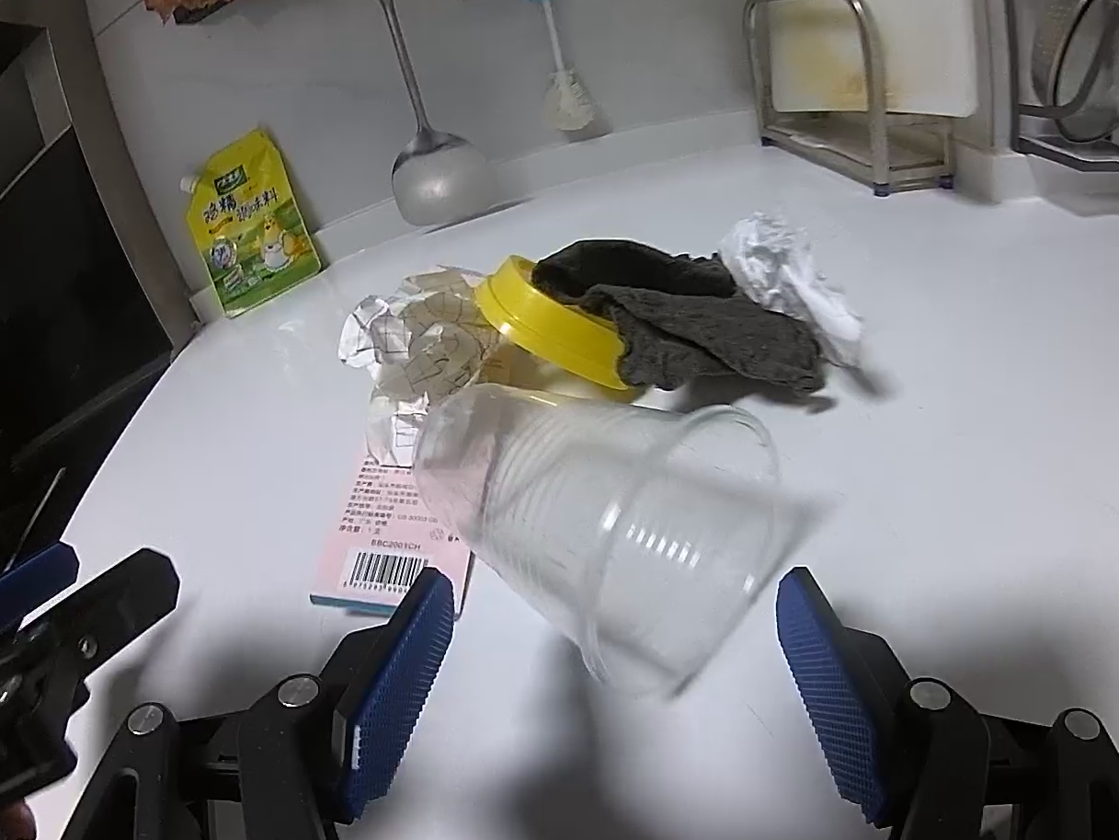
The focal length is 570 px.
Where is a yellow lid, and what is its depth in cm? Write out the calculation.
Location: (539, 327)
Edge pixels: (540, 361), (581, 311)
Size in pixels = sqrt((581 - 540)**2 + (361 - 311)**2) = 65 px
Actual size ~ 2.3 cm
Distance from the camera = focal length * actual size / size in pixels = 570 * 2.3 / 65 = 20.2 cm
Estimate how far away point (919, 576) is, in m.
0.14
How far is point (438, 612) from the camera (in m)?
0.11
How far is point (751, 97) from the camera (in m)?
0.51
